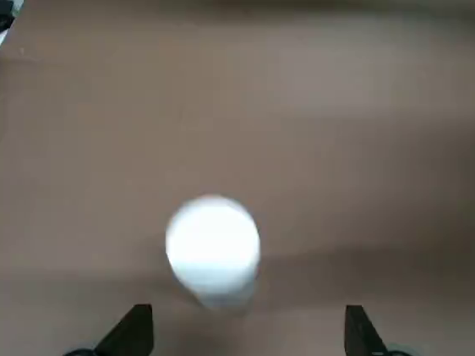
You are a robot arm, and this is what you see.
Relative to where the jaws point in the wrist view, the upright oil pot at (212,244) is 16 millimetres up.
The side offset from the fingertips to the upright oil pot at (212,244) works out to 29 millimetres left.
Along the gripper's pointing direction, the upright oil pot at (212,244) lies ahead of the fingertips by 59 millimetres.
